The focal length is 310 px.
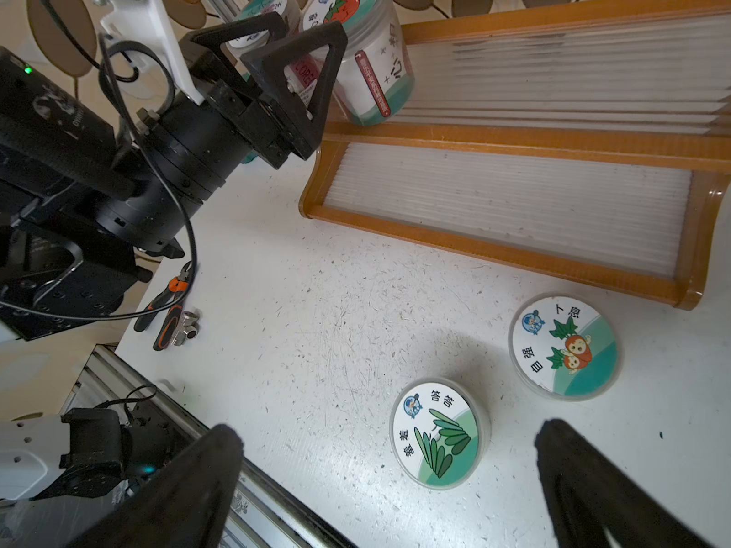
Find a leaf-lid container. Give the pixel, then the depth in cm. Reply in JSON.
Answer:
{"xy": [437, 434], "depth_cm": 26.5}

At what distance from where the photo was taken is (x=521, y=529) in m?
0.29

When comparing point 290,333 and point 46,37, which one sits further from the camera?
point 46,37

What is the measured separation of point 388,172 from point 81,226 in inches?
14.90

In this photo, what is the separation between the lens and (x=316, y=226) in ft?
1.70

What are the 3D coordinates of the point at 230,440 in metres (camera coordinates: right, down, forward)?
(-0.042, 0.049, 0.100)

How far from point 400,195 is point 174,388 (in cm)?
48.5

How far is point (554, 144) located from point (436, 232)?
19.9 cm

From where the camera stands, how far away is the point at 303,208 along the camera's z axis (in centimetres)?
49.5

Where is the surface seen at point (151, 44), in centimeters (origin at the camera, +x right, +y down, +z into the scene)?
(-12.9, -13.0, 19.1)

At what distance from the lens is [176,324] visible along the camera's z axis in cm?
57.7

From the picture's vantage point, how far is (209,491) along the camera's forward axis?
0.282ft

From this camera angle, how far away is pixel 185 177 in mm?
219

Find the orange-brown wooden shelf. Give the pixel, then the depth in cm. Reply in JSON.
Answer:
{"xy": [482, 246], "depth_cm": 37.9}

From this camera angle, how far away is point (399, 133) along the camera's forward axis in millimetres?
293

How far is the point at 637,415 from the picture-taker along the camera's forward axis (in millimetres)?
273

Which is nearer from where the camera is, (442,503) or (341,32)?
(341,32)

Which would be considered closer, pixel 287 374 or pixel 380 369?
pixel 380 369

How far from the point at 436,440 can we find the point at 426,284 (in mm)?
186
